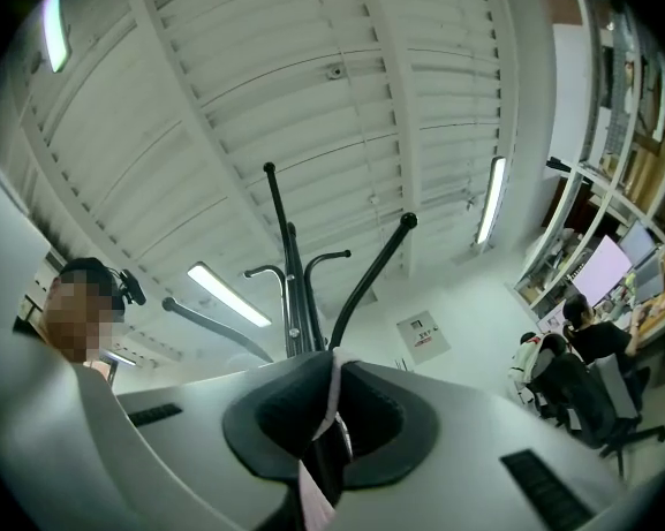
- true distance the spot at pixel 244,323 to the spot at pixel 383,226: 245 cm
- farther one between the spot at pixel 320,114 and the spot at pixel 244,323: the spot at pixel 244,323
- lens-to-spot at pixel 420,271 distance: 252 cm
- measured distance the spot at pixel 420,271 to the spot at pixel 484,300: 106 cm
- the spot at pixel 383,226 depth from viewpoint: 190 cm
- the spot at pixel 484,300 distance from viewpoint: 195 cm
